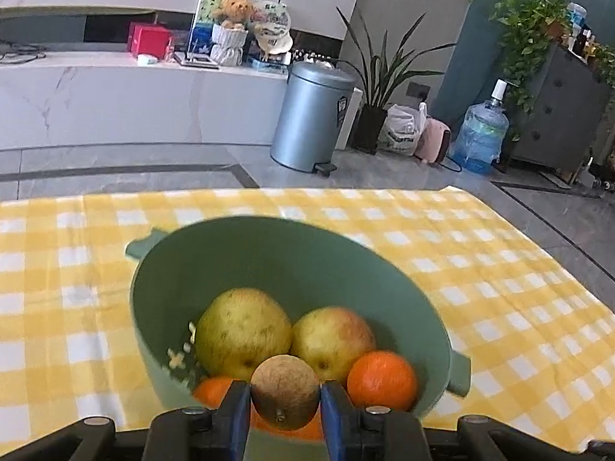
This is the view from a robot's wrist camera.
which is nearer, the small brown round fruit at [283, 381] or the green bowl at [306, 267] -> The small brown round fruit
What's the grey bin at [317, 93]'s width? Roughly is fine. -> 239 millimetres
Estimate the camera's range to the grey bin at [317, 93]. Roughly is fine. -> 1554 millimetres
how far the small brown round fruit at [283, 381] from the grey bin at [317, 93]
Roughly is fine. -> 1593 millimetres
